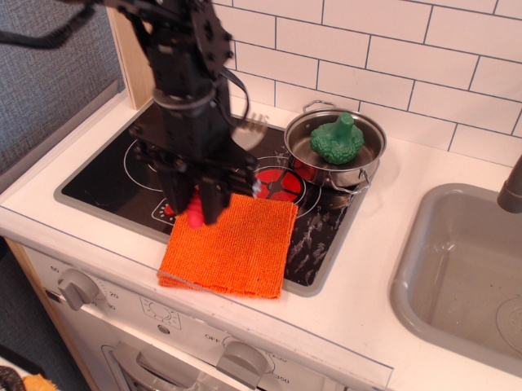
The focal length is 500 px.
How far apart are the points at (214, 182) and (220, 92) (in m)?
0.062
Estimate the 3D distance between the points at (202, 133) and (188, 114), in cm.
1.9
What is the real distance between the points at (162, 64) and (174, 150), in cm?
6.7
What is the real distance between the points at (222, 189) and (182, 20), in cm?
12.9
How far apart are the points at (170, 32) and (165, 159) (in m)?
0.095
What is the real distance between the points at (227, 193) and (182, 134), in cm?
7.1
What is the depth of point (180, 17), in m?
0.259
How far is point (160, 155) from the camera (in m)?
0.366
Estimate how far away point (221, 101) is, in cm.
34.2
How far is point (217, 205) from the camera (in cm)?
36.2
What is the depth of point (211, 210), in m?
0.369
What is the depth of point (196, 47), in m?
0.293
